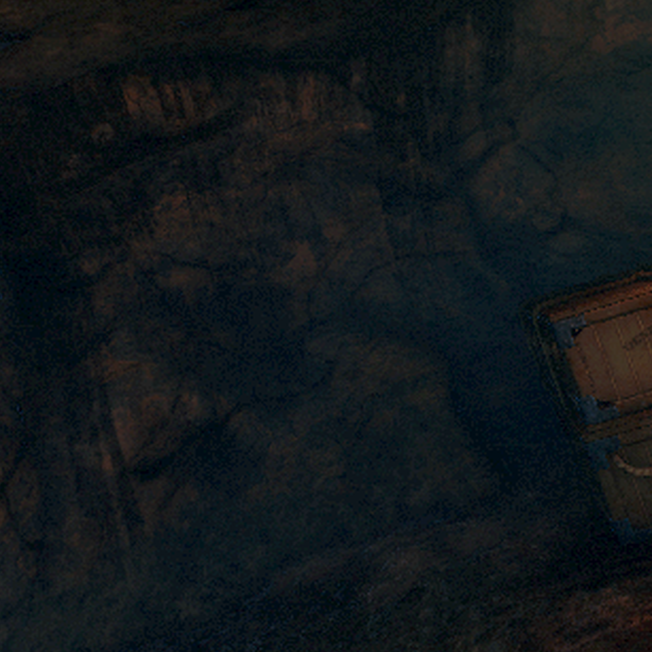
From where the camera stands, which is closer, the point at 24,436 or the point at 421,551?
the point at 421,551

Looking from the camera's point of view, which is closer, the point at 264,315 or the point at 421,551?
the point at 421,551

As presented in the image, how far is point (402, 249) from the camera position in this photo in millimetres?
9239

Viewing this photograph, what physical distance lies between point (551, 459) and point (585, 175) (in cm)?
360

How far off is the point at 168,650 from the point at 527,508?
10.9 feet

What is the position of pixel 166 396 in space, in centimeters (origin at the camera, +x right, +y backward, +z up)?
(-167, -742, -68)

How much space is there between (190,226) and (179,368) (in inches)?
65.6

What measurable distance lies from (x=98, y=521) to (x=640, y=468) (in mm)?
4939

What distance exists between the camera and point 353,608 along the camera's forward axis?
589 centimetres

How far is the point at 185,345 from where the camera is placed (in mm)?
8080

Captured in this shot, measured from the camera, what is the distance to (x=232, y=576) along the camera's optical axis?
7183 millimetres

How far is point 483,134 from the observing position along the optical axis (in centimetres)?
876

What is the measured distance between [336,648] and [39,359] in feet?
14.6

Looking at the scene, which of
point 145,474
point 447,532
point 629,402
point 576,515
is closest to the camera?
point 629,402

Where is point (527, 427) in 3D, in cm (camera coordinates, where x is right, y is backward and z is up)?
(240, -834, -114)

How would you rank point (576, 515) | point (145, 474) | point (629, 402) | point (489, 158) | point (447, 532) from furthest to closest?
point (489, 158) > point (145, 474) > point (447, 532) > point (576, 515) > point (629, 402)

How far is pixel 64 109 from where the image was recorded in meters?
6.52

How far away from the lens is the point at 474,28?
25.2 ft

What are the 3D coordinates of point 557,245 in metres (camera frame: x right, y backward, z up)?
(3.14, -9.11, 1.13)

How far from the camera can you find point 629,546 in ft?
17.0

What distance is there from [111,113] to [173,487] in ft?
13.0

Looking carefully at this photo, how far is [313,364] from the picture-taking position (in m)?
8.71

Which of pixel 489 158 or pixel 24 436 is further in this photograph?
pixel 489 158
